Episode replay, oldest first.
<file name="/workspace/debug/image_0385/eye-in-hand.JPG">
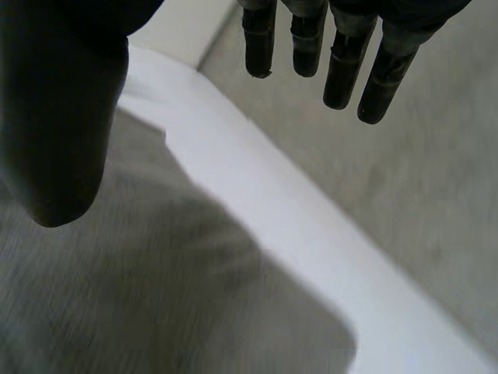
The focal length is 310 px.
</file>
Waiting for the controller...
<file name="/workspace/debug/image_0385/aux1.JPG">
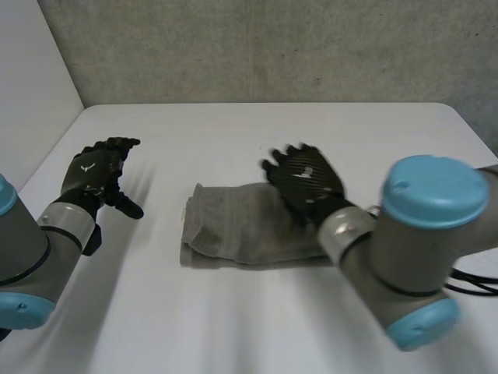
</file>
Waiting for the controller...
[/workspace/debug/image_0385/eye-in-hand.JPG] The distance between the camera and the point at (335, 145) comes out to 69.0 centimetres.
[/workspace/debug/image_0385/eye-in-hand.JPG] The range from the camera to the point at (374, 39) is 64.3 centimetres.
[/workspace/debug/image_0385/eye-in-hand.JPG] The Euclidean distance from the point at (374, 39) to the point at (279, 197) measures 40.6 centimetres.
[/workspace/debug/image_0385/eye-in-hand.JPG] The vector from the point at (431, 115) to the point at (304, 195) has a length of 28.5 centimetres.
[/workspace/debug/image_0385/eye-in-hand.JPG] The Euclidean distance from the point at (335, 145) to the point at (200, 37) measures 48.9 centimetres.
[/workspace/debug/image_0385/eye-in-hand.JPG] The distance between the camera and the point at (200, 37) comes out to 85.2 centimetres.
